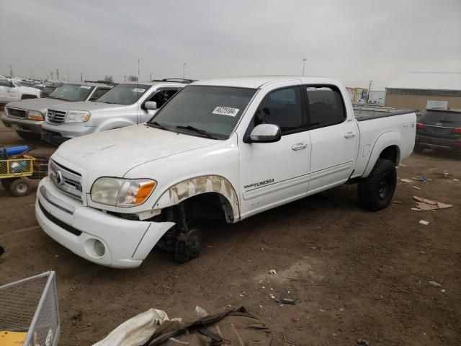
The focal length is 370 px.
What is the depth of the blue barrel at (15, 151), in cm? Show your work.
Edge pixels: (5, 152), (29, 148)
True size ~ 35.7 cm
Apparent size = sqrt((29 - 5)**2 + (152 - 148)**2) = 24 px
Distance = focal length * true size / apparent size = 370 * 35.7 / 24 = 550.4 cm
